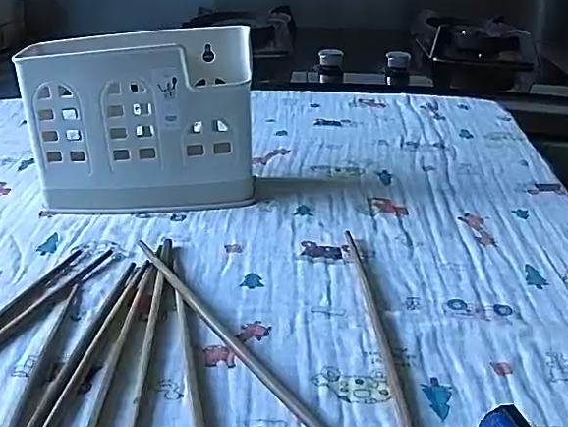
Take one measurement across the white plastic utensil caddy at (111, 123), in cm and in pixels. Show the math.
Physical span ≈ 18.9 cm
Edges: (29, 129), (249, 115)
Apparent span = √((249 − 29)² + (129 − 115)²) = 220 px
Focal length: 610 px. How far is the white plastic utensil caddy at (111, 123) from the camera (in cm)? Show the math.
Depth = focal length × physical span ÷ apparent span = 610 × 18.9 ÷ 220 = 52.4 cm
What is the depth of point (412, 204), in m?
0.51
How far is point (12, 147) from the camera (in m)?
0.69
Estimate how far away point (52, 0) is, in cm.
130.6
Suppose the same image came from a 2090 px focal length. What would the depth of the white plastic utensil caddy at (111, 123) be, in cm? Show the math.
Depth = focal length × physical span ÷ apparent span = 2090 × 18.9 ÷ 220 = 179.6 cm
